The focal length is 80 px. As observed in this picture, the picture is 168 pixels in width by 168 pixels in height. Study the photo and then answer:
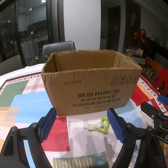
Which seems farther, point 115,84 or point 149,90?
point 149,90

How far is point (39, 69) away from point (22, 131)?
0.49 m

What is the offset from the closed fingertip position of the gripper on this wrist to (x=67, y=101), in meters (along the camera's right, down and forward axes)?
(-0.033, -0.001, 0.047)

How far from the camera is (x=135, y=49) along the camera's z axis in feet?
6.62

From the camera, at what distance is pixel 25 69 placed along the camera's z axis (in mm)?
487

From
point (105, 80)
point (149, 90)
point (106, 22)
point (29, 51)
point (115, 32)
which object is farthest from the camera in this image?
point (106, 22)

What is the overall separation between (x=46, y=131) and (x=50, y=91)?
0.299 feet

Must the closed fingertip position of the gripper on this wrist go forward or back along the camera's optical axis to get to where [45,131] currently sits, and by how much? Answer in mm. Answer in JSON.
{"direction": "back", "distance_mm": 61}

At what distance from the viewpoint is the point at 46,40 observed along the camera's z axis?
1.11m

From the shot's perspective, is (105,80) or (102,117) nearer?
(105,80)

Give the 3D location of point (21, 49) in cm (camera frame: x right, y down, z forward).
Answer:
(-117.8, -68.1, 105.1)

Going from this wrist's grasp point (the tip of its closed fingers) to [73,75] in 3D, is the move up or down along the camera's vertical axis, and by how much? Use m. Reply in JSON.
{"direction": "up", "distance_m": 0.056}

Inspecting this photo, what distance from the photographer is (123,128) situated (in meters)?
0.07

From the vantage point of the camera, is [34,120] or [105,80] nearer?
[105,80]

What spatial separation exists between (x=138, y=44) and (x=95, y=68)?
267.7 cm

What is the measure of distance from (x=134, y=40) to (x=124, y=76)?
2.67 m

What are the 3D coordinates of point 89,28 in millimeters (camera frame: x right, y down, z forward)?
(84, -877, 1039)

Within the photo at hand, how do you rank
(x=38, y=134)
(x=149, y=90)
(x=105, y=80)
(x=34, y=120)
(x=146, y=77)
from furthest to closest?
(x=146, y=77) → (x=149, y=90) → (x=34, y=120) → (x=105, y=80) → (x=38, y=134)

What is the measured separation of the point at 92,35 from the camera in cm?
112.8

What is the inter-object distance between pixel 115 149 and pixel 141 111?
166 millimetres

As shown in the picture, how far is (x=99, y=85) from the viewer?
15.9 centimetres

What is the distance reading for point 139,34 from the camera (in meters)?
1.65

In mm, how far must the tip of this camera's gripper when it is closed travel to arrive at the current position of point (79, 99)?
49

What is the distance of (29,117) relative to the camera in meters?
0.20

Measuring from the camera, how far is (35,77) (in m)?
0.39

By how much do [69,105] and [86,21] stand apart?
1286mm

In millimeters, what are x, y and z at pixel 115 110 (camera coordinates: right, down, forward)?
(101, 83, 232)
